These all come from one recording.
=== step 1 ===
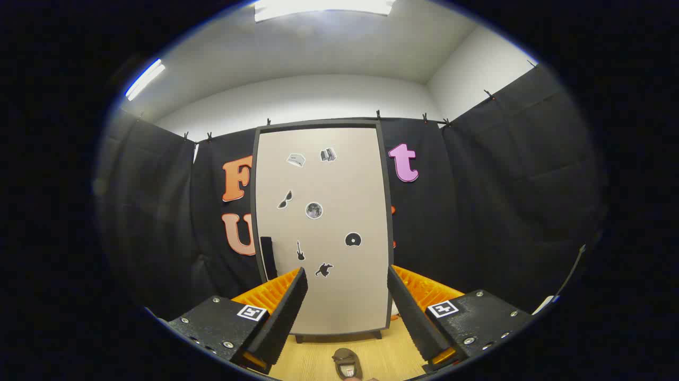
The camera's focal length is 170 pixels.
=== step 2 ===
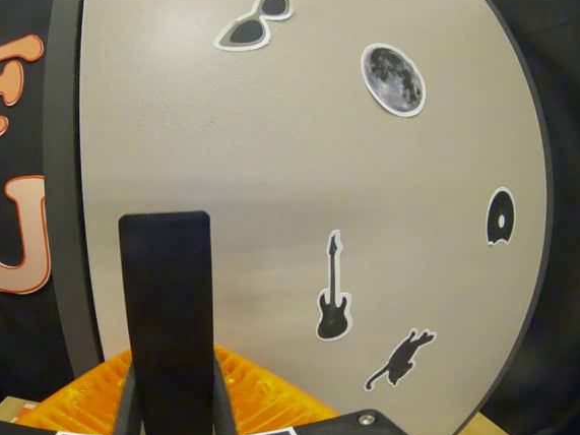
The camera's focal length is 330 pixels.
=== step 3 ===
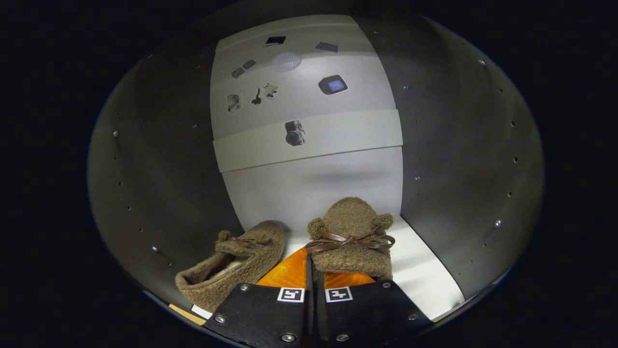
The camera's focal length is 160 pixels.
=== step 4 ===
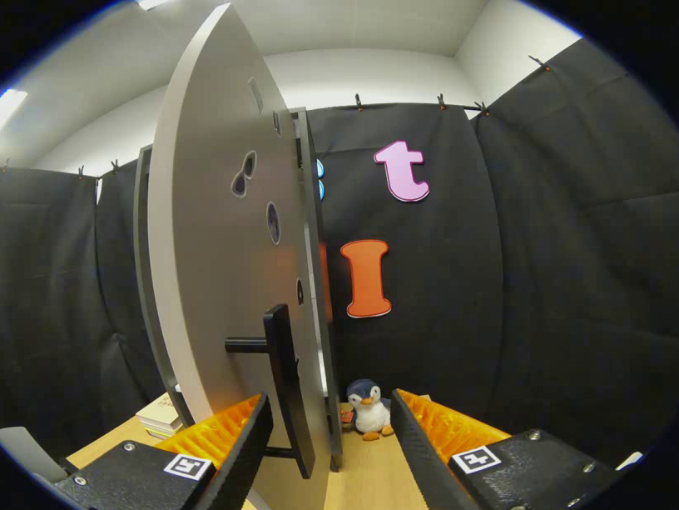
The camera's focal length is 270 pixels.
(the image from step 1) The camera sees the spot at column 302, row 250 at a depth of 0.45 m.
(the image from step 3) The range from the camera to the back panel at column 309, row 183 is 0.26 m.
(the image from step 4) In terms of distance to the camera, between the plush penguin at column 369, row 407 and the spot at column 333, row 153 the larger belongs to the spot at column 333, row 153.
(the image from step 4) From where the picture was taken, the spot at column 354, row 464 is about 0.50 m away.
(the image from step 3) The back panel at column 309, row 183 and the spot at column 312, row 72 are 0.23 m apart.
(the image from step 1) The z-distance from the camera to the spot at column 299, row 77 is 1.44 m.
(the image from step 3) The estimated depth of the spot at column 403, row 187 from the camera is 0.26 m.
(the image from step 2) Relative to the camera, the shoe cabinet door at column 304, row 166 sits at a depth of 0.17 m.
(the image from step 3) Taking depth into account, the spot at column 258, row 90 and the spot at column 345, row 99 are 0.15 m apart.
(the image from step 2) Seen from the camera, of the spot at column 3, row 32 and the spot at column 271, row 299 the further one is the spot at column 3, row 32.
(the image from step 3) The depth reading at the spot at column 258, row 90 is 0.23 m.
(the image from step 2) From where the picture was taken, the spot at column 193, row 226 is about 0.11 m away.
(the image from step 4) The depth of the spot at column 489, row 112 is 0.95 m.
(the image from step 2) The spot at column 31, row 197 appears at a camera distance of 0.55 m.
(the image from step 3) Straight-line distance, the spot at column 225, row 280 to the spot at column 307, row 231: 0.20 m.
